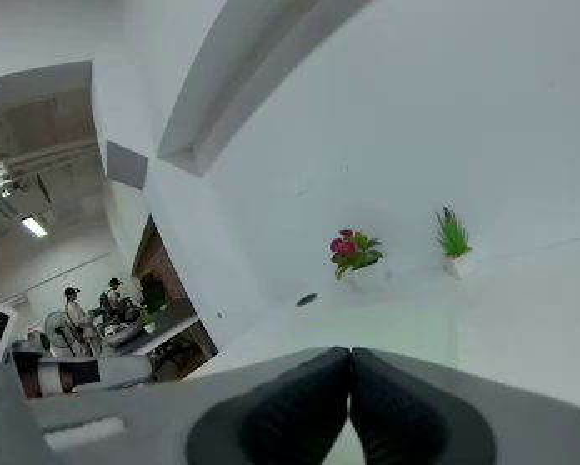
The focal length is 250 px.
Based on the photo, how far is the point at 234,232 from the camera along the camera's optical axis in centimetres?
108.6

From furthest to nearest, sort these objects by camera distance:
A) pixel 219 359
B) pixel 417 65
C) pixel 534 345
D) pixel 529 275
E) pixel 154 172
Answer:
pixel 154 172 > pixel 219 359 > pixel 417 65 > pixel 529 275 > pixel 534 345

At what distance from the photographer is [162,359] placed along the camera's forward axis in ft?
9.67

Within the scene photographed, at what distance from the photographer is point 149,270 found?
11.759 ft

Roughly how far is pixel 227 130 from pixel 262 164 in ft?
0.70

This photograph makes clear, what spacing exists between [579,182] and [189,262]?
1.23 metres

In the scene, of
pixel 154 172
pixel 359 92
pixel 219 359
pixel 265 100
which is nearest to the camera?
pixel 359 92

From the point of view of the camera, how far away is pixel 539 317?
0.21m

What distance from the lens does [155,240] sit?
2.59 meters

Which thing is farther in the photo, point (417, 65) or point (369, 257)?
point (369, 257)

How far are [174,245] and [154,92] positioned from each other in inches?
25.84

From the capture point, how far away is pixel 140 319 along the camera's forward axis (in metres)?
1.46

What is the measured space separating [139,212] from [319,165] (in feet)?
6.11

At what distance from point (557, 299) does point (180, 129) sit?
116.0 cm

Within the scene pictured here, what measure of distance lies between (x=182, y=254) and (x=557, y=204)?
1.24m

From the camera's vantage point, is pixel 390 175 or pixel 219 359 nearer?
pixel 390 175

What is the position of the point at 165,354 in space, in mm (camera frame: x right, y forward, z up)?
(-1617, 3016, -1515)

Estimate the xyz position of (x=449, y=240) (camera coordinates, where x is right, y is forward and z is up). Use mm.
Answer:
(289, 401, -17)

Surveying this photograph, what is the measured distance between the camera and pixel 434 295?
0.41 metres

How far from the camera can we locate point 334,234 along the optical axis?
0.67m

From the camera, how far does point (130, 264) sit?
415.7 cm

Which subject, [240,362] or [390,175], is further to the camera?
[240,362]

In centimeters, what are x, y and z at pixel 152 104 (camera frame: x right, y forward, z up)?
(-56.4, 91.7, 49.3)
